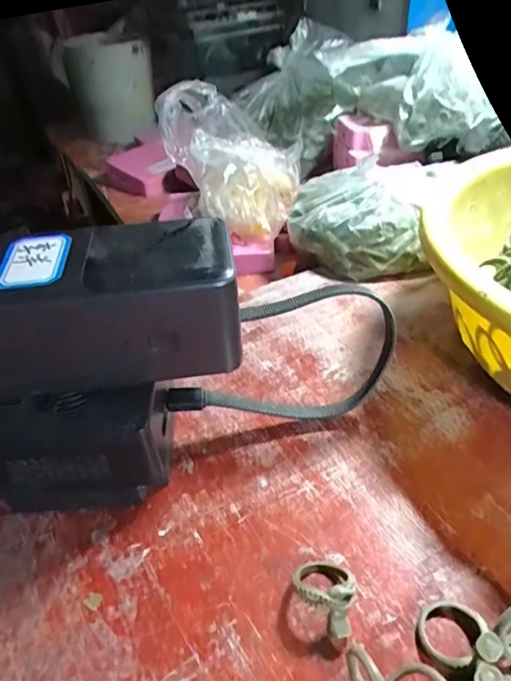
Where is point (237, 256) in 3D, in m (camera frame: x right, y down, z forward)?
(-0.014, -0.065, 0.396)

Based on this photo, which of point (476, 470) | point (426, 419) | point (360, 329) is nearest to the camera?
point (476, 470)

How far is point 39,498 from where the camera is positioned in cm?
22.4

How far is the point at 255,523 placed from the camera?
217mm

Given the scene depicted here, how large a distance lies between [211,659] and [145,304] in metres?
0.13

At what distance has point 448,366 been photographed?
0.29 meters

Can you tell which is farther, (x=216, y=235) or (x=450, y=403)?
(x=450, y=403)

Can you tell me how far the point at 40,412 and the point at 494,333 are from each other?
202 mm

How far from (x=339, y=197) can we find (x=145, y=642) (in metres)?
0.30

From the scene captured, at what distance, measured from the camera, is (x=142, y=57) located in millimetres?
667

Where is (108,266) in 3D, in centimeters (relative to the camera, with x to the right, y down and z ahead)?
(-5.7, -2.8, 19.6)

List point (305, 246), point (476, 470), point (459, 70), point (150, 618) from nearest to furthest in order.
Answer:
point (150, 618)
point (476, 470)
point (305, 246)
point (459, 70)

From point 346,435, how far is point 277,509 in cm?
5.3

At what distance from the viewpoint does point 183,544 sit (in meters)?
0.21

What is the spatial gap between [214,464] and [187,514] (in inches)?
1.07

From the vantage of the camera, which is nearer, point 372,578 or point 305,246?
point 372,578

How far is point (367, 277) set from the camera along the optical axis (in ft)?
1.14

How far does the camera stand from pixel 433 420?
25.6 centimetres

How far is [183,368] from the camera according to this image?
208 mm

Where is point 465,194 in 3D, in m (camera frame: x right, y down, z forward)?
(0.120, -0.083, 0.291)

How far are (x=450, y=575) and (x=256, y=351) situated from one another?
0.15m

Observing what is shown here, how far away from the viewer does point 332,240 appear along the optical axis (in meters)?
0.35

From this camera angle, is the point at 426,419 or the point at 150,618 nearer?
the point at 150,618
